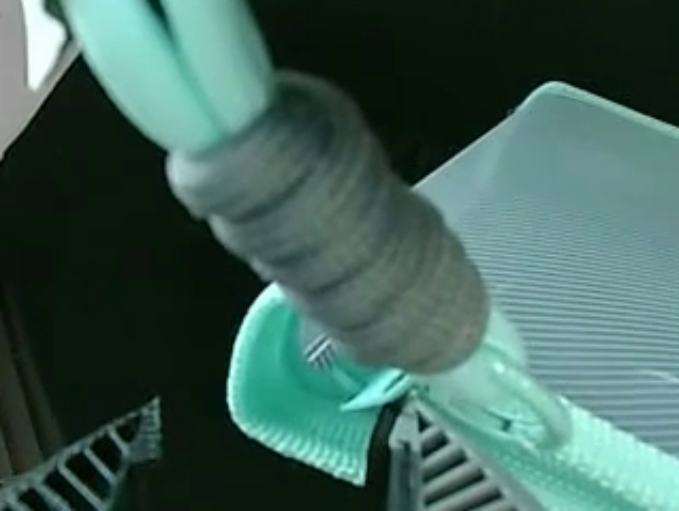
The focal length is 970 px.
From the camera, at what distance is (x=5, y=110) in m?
0.569

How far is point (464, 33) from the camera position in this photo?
1.238 feet

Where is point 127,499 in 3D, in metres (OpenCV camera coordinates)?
(-0.026, 0.030, 0.116)

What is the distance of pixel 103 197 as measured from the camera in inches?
19.74

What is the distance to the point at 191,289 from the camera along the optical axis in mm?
463

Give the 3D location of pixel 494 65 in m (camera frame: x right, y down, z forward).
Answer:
(0.057, -0.070, 0.370)

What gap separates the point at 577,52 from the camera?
352 millimetres

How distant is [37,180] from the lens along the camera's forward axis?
53.3cm

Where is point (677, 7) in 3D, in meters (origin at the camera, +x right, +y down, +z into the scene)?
(0.109, -0.080, 0.331)

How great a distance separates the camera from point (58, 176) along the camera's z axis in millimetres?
522

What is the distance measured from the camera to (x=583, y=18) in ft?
1.149

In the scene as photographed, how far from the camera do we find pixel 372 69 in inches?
15.84
